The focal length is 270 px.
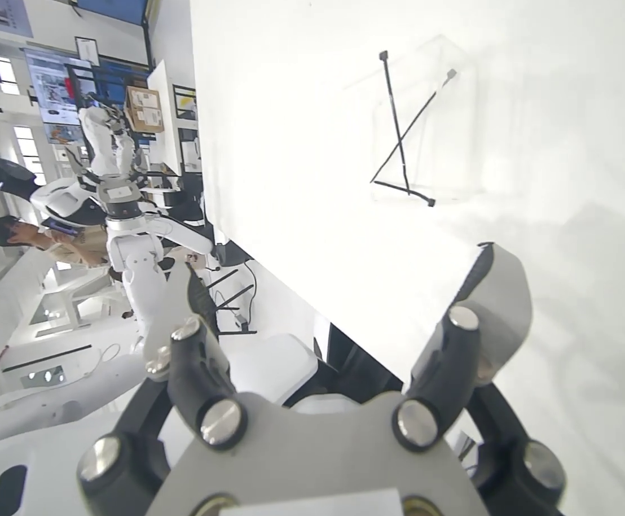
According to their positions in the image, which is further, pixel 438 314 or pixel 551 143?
pixel 438 314

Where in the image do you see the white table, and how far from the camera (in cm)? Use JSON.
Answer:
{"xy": [302, 132], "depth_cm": 32.2}

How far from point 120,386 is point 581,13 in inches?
36.68

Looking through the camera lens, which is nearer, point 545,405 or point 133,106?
point 545,405

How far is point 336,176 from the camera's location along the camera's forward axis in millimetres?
278

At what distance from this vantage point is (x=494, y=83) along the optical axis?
14.5 cm

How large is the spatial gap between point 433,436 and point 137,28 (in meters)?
5.898

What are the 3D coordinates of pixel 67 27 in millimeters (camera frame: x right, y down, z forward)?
(-3361, -3185, 3556)

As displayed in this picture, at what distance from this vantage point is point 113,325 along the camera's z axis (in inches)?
194.84

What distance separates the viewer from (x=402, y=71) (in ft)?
0.634

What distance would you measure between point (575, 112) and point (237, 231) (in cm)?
55.8

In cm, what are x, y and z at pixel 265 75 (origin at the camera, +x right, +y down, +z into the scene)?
(-6.7, -27.4, 37.3)

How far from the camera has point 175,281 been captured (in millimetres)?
111

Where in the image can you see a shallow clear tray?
[462,57]

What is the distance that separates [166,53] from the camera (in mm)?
3348

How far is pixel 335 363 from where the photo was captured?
943mm

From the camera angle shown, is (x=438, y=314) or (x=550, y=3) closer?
(x=550, y=3)

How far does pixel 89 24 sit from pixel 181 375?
19.060 ft

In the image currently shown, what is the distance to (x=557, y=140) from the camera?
0.127 m
